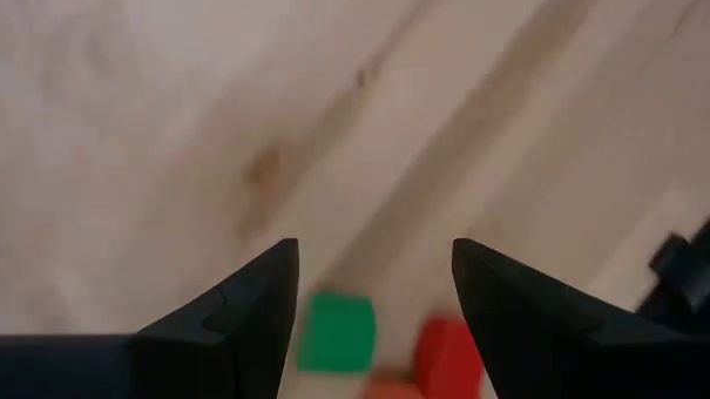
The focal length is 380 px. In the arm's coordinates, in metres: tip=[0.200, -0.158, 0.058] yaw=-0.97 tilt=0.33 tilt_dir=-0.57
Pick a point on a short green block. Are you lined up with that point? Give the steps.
Short green block: at (338, 340)
Spot straight below the gripper: (317, 205)
Offset right in the picture ≈ 0.005 m
Offset up in the picture ≈ -0.059 m
Picture right, in the arm's axes = (cos(yaw), sin(yaw)) = (cos(-0.97), sin(-0.97)) = (0.565, -0.825)
Picture up, in the arm's axes = (-sin(yaw), cos(yaw)) = (0.825, 0.565)
Move = offset right × picture right + offset up × picture up = 0.005 × (0.565, -0.825) + (-0.059) × (0.825, 0.565) = (-0.046, -0.037) m
Goal = tip + move = (0.200, -0.158) + (-0.046, -0.037) = (0.154, -0.195) m
Distance to move = √((-0.046)² + (-0.037)²) = 0.059 m
Lined up (within 0.02 m)? 0.059 ≥ 0.02, so no
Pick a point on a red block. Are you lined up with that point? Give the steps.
Red block: at (447, 363)
Spot straight below the gripper: (317, 205)
Offset right in the picture ≈ 0.057 m
Offset up in the picture ≈ -0.076 m
Picture right, in the arm's axes = (cos(yaw), sin(yaw)) = (cos(-0.97), sin(-0.97)) = (0.565, -0.825)
Picture up, in the arm's axes = (-sin(yaw), cos(yaw)) = (0.825, 0.565)
Move = offset right × picture right + offset up × picture up = 0.057 × (0.565, -0.825) + (-0.076) × (0.825, 0.565) = (-0.030, -0.090) m
Goal = tip + move = (0.200, -0.158) + (-0.030, -0.090) = (0.170, -0.248) m
Distance to move = √((-0.030)² + (-0.090)²) = 0.095 m
Lined up (within 0.02 m)? 0.095 ≥ 0.02, so no
